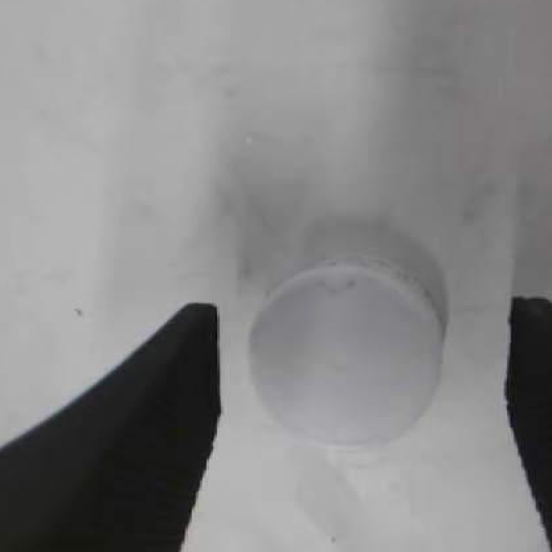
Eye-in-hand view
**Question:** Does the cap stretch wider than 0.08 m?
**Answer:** no

